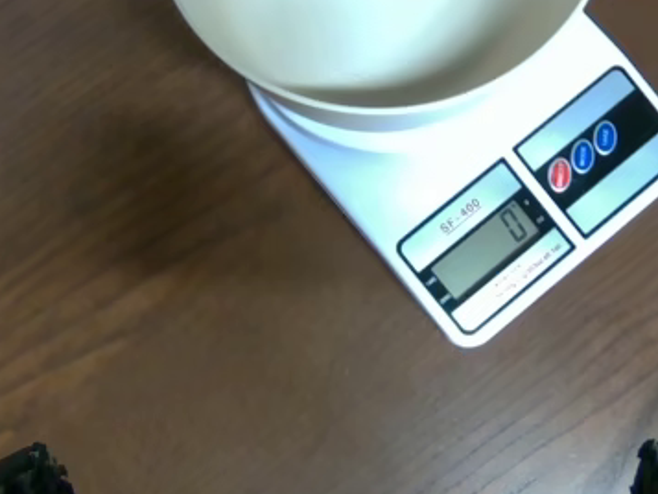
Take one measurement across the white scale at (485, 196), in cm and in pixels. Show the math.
Physical span ≈ 15.4 cm
Edge pixels: (356, 225), (596, 25)
Span in pixels = sqrt((596 - 356)^2 + (225 - 25)^2) = 312 px
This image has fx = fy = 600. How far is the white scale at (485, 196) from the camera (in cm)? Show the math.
Distance from the camera = focal length * physical span / span in pixels = 600 * 15.4 / 312 = 29.6 cm
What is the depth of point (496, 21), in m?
0.266
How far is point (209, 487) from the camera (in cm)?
29.2
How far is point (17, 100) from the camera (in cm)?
32.3
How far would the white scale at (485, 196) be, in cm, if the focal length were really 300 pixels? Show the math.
Distance from the camera = focal length * physical span / span in pixels = 300 * 15.4 / 312 = 14.8 cm
